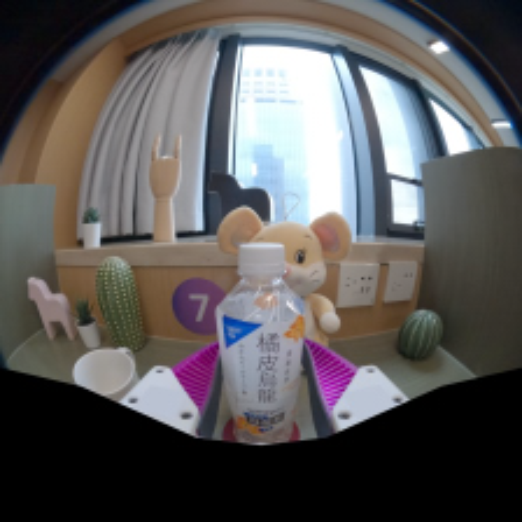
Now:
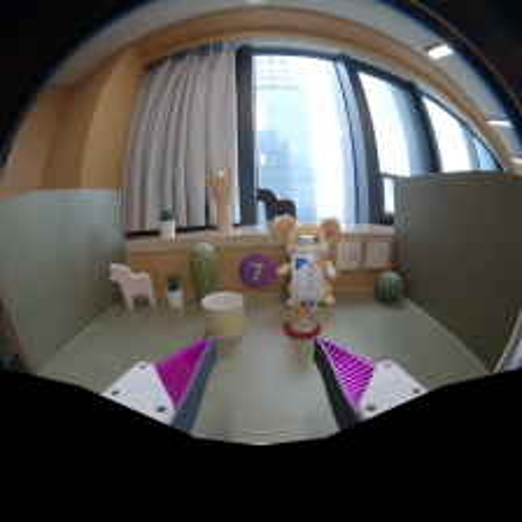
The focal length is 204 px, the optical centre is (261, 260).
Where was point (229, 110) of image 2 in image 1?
[201, 93]
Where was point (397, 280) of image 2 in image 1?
[434, 322]
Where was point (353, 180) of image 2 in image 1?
[353, 183]
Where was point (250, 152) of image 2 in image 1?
[224, 143]
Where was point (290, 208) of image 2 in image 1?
[257, 200]
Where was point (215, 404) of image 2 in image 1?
out of view
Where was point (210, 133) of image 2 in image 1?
[174, 118]
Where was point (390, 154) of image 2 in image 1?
[396, 154]
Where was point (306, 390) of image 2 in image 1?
out of view
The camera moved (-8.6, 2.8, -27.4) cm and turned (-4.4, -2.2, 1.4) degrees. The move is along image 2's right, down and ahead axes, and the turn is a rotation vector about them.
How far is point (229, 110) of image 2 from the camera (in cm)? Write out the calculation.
Match in image 1: (201, 93)
Lens distortion: too large to triangulate
Depth: about 84.1 cm
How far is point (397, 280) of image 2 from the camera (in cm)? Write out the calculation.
Match in image 1: (434, 322)
Lens distortion: too large to triangulate
Depth: about 51.0 cm
